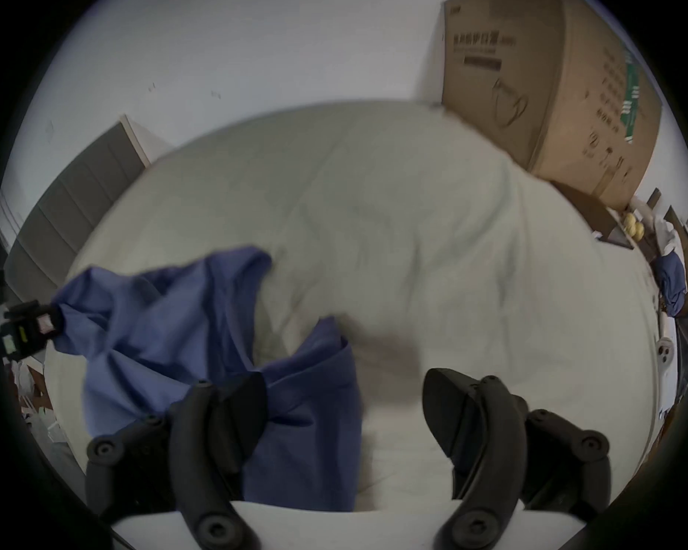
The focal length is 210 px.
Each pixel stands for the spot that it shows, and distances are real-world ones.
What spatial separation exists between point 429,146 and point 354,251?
25.2 cm

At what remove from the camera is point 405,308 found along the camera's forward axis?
0.146 metres

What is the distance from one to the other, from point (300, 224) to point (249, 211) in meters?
0.073

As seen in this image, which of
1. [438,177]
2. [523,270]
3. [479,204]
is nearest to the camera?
[523,270]

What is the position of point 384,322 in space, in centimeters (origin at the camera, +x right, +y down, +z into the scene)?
(2.8, 3.3, 14.2)

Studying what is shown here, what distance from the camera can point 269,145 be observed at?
12.95 inches

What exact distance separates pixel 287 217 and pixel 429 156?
22.4 centimetres

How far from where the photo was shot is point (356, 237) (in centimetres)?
18.5

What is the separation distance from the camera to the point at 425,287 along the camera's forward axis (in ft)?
0.501

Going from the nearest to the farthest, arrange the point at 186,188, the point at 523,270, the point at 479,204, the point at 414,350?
the point at 414,350 → the point at 523,270 → the point at 479,204 → the point at 186,188

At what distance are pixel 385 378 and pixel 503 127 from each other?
58.8 centimetres

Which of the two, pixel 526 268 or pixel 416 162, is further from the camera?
pixel 416 162

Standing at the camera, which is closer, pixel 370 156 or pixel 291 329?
pixel 291 329

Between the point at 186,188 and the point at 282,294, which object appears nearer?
the point at 282,294

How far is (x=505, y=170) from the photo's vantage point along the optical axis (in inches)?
9.70

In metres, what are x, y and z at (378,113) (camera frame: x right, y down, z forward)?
(0.078, -0.377, 0.393)

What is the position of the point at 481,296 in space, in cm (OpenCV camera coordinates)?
(10.8, 1.7, 14.3)

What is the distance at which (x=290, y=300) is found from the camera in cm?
15.8

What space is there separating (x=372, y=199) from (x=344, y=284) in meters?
0.106

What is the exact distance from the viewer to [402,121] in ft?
1.160

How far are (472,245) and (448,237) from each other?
0.025m

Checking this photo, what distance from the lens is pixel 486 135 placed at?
333 millimetres

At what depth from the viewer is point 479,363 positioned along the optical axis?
4.62 inches
